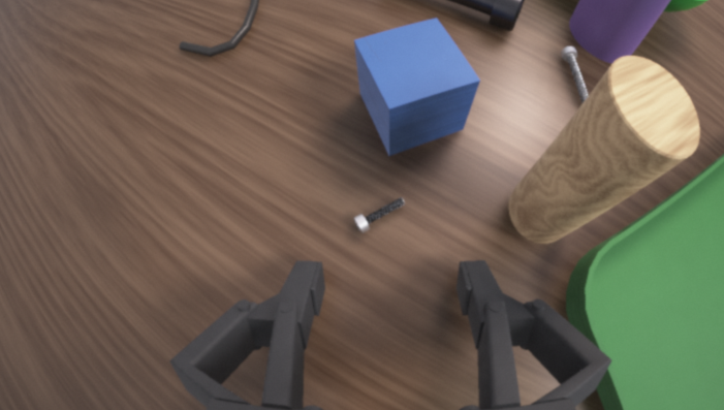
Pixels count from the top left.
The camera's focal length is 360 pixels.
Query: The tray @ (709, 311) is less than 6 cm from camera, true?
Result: no
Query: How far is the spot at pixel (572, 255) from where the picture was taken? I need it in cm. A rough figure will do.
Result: 14
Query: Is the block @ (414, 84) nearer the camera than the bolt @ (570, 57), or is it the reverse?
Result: block
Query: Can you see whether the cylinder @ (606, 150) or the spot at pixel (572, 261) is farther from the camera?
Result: spot at pixel (572, 261)
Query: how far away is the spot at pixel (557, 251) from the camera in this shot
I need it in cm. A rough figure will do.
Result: 15
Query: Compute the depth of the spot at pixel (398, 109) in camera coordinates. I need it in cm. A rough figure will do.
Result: 13
